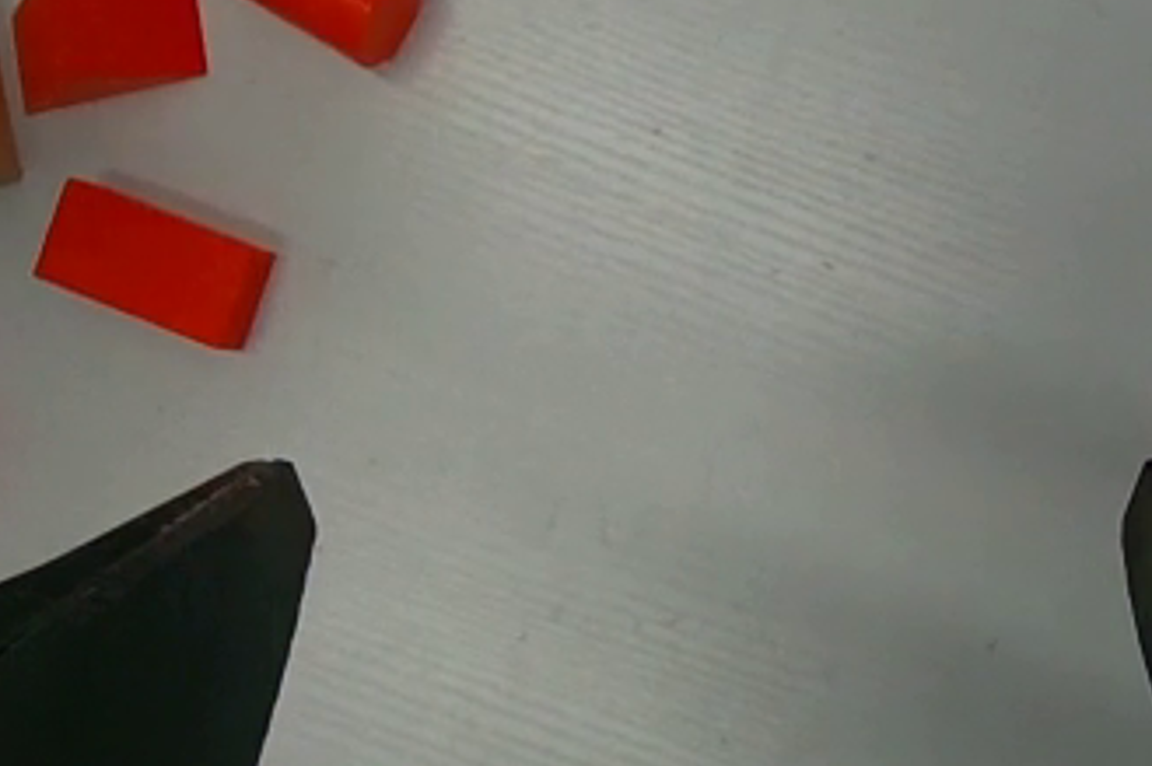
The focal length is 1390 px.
<question>Which half of the photo should I crop off to keep the red wedge-like block at (99, 29), right or left?</question>
<answer>right</answer>
<question>If the red rectangular block at (124, 253) were slid straight up to the top edge of the photo, would it still be in the left half?</question>
<answer>yes</answer>
